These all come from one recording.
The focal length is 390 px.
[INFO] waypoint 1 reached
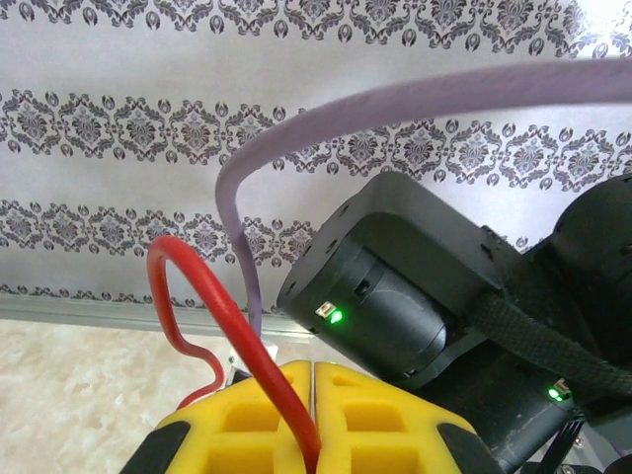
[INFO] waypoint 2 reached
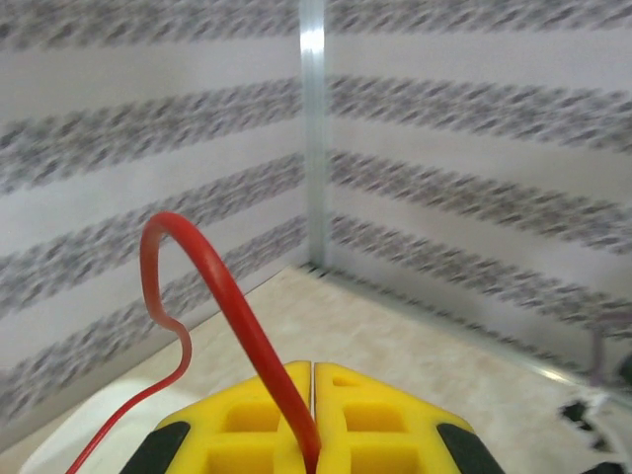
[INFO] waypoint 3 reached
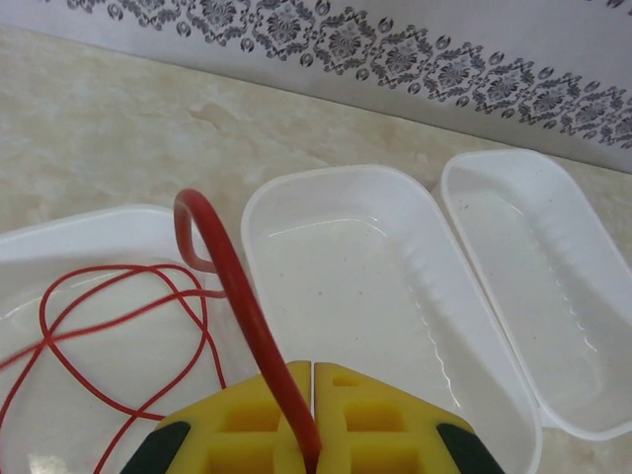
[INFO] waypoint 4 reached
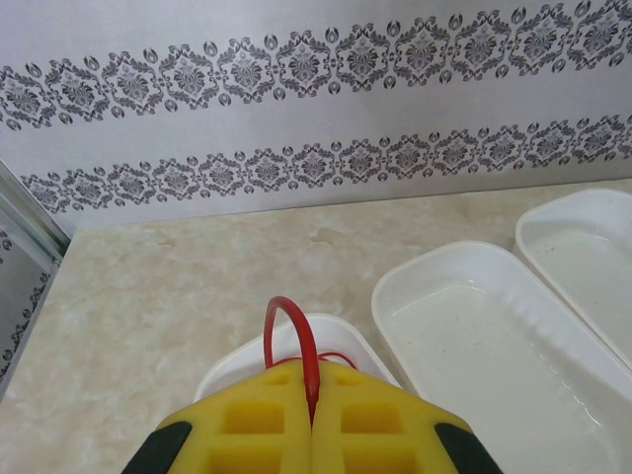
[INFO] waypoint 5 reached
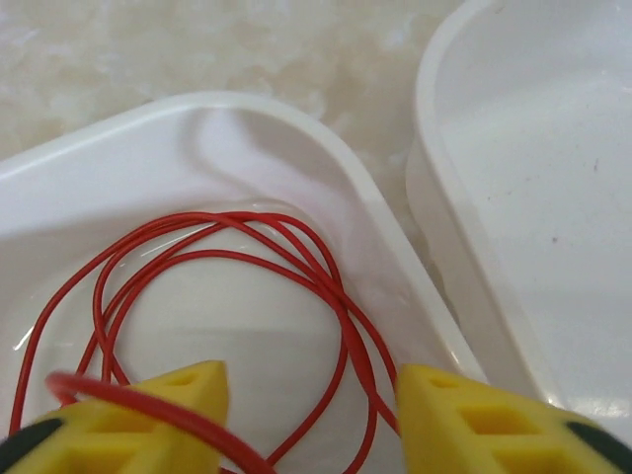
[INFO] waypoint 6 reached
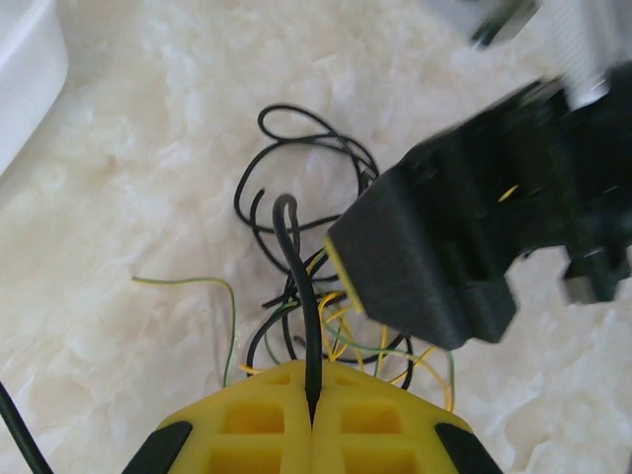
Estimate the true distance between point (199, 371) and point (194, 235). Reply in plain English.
Somewhere around 7.1 cm.
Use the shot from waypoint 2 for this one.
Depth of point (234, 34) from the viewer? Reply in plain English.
56.7 cm or so.
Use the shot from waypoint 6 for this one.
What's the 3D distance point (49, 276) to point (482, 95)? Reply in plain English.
Around 32.1 cm.
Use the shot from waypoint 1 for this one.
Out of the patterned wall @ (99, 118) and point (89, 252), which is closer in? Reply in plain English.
Should be the patterned wall @ (99, 118).
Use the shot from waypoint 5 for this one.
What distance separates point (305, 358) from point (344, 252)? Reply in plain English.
Straight line: 4.6 cm.
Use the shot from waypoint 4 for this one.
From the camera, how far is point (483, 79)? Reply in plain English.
The camera is 41.7 cm from point (483, 79).
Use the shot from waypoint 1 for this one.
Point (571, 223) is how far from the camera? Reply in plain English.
Its depth is about 15.0 cm.
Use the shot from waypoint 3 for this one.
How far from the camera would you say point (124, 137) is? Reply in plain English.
It's roughly 34.1 cm from the lens.
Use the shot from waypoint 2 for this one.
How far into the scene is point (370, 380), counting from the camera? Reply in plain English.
Somewhere near 8.1 cm.
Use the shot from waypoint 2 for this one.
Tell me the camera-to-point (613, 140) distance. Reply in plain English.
I'd say 47.0 cm.
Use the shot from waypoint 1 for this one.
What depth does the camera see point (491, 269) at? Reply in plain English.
Close to 13.5 cm.
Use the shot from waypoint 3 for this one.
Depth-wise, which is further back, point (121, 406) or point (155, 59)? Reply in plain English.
I think point (155, 59).
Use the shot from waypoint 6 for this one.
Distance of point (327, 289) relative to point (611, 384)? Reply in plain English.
Close to 20.7 cm.
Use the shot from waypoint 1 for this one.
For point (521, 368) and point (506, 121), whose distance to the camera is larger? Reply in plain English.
Point (506, 121) is further away.
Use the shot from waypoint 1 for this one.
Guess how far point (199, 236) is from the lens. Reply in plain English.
It's roughly 48.3 cm from the lens.
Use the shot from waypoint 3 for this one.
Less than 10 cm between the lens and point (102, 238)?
no
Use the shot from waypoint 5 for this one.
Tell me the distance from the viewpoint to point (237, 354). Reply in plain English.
Roughly 15.2 cm.
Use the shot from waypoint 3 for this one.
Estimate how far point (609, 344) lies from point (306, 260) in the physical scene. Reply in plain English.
I get 29.4 cm.
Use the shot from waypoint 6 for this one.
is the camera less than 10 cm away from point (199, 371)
no
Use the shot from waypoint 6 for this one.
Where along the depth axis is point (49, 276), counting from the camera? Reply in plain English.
I'd estimate 18.7 cm.
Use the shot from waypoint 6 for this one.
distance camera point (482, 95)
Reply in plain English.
I'd say 31.0 cm.
